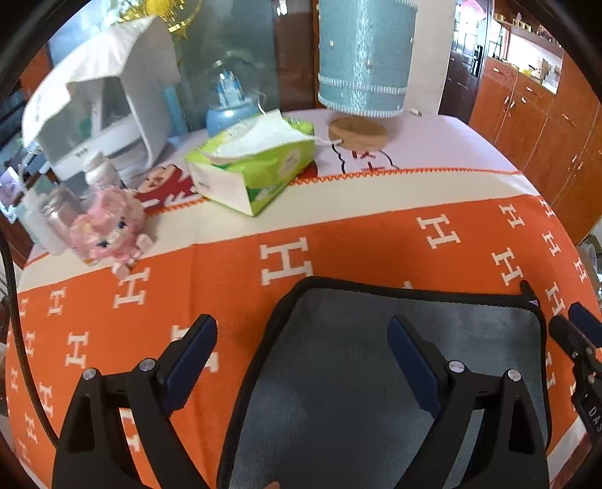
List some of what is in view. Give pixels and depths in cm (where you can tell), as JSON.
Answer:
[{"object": "white appliance", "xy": [98, 113]}, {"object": "pink block toy", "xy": [109, 230], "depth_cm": 17.8}, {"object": "green tissue pack", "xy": [256, 166], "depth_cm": 20.6}, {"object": "snow globe", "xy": [230, 102], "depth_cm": 28.6}]

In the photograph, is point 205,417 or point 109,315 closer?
point 205,417

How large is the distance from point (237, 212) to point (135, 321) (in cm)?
16.3

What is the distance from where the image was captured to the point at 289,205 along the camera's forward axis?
0.835 ft

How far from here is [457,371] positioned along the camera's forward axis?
63 mm

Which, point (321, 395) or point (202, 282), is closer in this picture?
point (321, 395)

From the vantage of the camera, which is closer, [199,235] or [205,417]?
[205,417]

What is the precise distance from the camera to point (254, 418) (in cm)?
12.6

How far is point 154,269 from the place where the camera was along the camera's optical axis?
0.701ft

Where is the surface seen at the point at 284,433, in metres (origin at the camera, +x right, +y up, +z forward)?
(-0.010, -0.119, 0.122)

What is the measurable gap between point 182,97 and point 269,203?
14.91 inches

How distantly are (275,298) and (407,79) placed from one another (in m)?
0.340

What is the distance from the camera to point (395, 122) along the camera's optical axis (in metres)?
0.393

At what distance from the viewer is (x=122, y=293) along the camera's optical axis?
198 millimetres

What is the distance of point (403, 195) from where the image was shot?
0.260 metres

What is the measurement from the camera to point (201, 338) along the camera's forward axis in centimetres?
9.2

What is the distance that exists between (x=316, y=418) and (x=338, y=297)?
9.5 centimetres

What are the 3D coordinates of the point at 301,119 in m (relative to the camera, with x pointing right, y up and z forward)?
(0.005, 0.266, 0.398)
